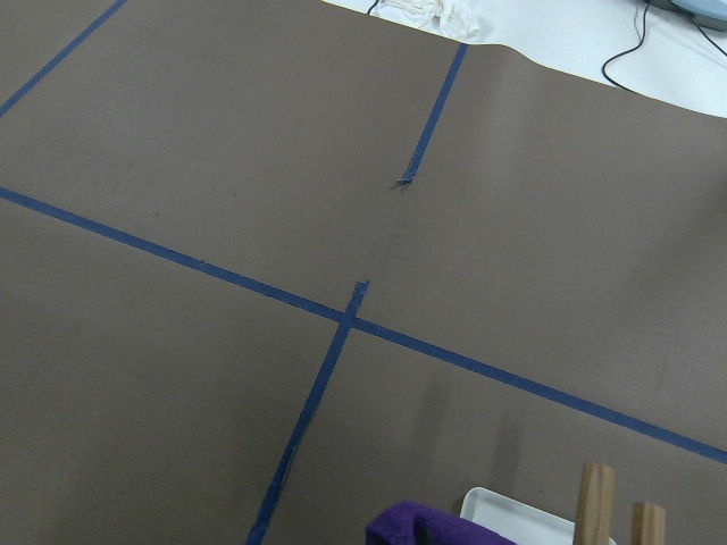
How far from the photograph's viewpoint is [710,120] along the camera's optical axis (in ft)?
1.968

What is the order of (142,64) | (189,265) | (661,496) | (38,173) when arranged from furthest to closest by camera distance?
1. (142,64)
2. (38,173)
3. (189,265)
4. (661,496)

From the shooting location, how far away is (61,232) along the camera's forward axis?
456 millimetres

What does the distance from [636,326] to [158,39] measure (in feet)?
1.901

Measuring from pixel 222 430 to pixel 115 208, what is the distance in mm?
230

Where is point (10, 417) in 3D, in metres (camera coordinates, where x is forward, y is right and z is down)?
(0.375, -0.252, 0.101)

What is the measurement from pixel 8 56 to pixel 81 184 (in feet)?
0.691

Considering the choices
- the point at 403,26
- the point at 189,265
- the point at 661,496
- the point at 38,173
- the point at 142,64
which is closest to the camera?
the point at 661,496

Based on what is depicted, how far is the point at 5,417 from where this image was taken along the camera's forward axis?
37.5 centimetres

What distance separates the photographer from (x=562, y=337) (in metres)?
0.443

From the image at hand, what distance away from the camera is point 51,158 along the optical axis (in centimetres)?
49.7

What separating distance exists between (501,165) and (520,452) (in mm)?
286

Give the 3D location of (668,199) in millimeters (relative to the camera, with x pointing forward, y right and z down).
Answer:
(533, 308, -77)

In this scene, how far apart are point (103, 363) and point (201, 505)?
132mm

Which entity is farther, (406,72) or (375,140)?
(406,72)

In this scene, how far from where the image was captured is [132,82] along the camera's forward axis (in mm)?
558

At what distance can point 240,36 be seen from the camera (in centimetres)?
61.1

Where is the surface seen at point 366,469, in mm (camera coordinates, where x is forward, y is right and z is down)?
(376, 2, 138)

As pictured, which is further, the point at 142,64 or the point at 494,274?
the point at 142,64

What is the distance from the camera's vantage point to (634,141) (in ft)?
1.880

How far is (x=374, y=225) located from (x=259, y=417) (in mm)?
200

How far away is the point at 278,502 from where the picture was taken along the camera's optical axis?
0.360 meters

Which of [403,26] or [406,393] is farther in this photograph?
[403,26]
